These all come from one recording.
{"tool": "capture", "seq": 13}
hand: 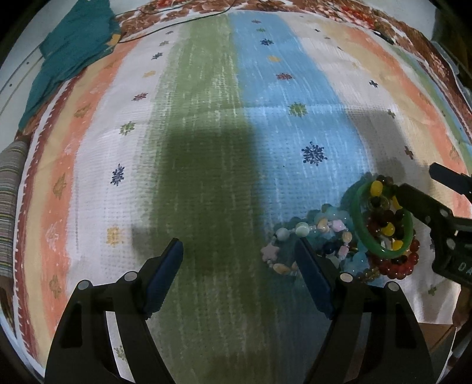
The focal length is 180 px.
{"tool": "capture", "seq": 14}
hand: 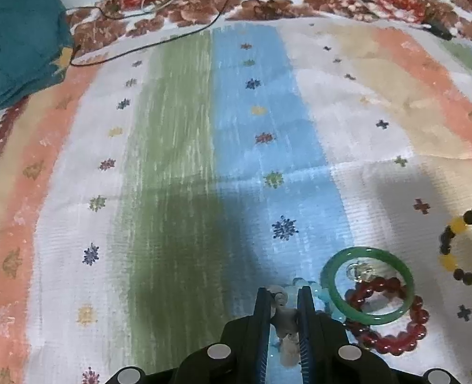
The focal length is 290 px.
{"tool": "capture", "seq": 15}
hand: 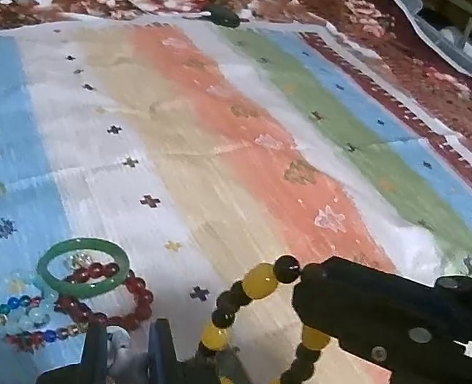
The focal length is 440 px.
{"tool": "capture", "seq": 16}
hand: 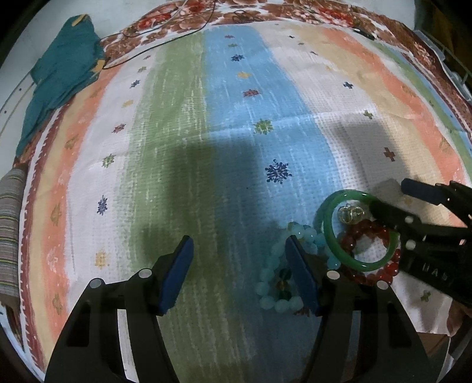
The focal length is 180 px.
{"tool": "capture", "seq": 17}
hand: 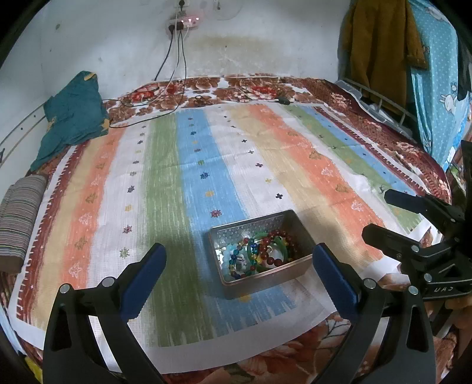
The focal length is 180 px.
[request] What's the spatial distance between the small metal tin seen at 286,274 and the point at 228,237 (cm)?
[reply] 10.9
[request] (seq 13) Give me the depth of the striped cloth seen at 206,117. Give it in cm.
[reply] 16.8
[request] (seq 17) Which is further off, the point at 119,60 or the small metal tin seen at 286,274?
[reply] point at 119,60
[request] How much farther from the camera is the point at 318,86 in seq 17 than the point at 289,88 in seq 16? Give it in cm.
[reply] 78.3
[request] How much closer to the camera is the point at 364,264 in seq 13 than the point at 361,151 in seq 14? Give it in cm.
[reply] 18.1
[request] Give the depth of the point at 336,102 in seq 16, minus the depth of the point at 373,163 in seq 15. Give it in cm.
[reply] -42.6
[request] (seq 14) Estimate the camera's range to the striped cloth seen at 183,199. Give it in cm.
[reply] 28.4
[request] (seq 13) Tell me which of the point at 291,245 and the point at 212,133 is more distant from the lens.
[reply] point at 212,133
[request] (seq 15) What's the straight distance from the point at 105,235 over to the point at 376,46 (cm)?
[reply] 91.7
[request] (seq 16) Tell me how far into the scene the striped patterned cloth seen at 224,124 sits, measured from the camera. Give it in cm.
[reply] 18.5
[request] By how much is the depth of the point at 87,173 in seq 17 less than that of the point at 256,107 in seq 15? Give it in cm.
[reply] 21.1
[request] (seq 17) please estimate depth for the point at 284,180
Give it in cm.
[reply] 42.8
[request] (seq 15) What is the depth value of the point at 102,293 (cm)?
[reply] 33.3
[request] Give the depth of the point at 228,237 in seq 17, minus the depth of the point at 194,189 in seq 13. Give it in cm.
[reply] 14.0
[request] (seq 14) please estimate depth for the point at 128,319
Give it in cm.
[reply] 21.4
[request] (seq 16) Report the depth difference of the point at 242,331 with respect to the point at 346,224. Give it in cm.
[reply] -2.6
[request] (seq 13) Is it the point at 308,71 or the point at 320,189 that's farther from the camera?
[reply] point at 308,71
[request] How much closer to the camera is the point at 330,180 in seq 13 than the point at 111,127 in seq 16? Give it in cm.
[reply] 6.3
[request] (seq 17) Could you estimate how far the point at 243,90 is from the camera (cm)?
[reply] 87.4
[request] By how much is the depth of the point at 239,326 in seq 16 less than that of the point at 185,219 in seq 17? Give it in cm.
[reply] 22.6
